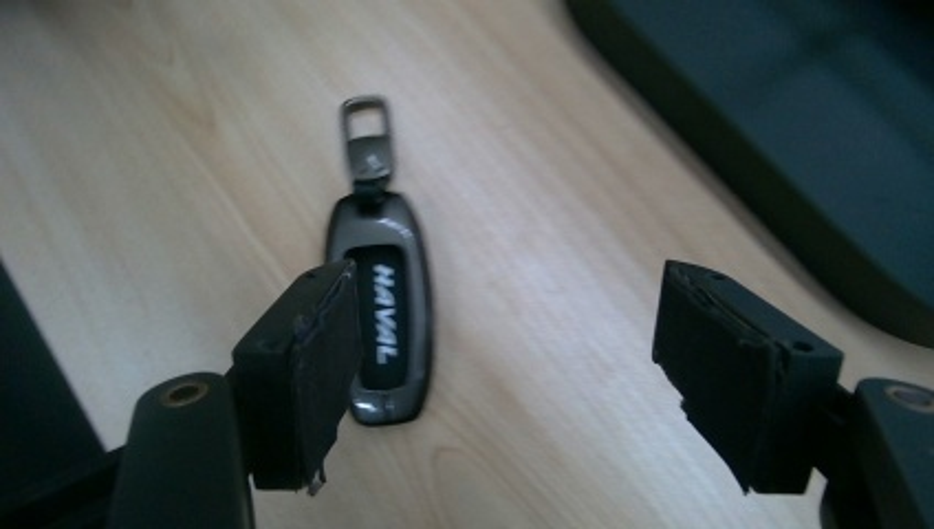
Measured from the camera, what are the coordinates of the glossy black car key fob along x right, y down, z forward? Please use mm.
(-35, -10, 183)
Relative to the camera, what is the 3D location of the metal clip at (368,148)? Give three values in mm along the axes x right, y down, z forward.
(-42, -49, 206)
